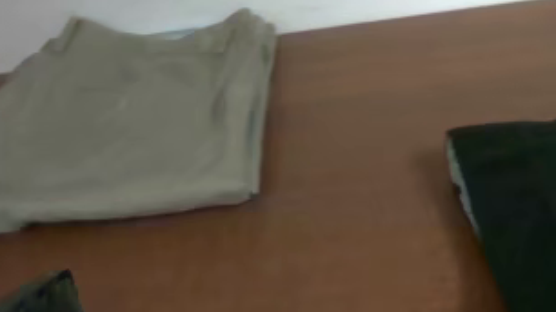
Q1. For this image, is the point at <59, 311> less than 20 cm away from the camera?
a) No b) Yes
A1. b) Yes

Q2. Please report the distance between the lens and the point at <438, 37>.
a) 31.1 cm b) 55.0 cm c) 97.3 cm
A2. b) 55.0 cm

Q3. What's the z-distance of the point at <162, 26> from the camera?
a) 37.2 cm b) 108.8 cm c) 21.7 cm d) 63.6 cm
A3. d) 63.6 cm

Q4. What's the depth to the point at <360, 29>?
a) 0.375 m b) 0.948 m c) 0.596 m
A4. c) 0.596 m

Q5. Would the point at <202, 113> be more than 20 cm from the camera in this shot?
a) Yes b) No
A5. a) Yes

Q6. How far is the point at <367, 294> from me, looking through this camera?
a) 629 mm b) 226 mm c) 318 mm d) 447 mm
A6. c) 318 mm

